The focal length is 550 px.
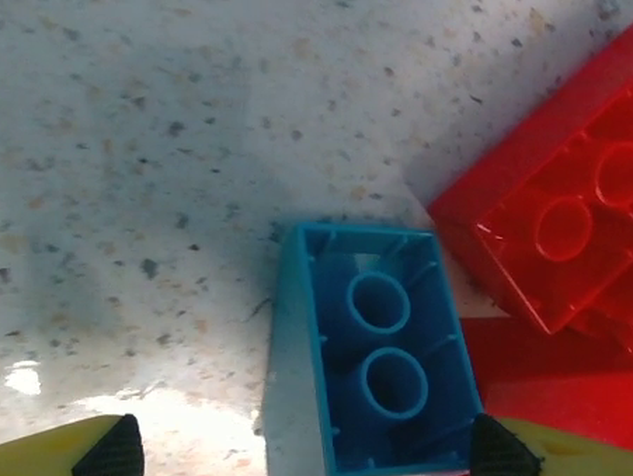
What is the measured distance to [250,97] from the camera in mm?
109

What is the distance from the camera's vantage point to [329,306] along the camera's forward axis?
0.355 feet

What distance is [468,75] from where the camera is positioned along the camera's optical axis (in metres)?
0.119

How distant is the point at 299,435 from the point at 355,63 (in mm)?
75

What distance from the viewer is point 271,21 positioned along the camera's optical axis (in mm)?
107

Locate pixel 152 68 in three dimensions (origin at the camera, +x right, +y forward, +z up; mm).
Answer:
(-31, 103, 32)

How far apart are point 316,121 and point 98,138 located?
0.043 m

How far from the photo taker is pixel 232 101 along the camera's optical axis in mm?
108

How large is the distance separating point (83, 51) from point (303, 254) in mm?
56

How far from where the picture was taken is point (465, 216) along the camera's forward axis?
0.348 feet

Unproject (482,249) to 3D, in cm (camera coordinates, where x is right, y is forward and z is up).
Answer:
(3.2, 10.6, -0.2)

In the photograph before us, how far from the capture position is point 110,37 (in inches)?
3.94

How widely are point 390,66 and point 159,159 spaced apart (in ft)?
0.168

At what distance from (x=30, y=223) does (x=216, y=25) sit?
0.172 ft

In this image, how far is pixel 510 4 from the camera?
0.118m

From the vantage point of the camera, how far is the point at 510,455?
7.7 cm

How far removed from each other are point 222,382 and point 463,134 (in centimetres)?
7.7

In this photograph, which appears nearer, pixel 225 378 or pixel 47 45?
pixel 47 45

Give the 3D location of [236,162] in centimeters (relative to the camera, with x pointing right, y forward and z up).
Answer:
(-1.6, 11.1, 1.5)
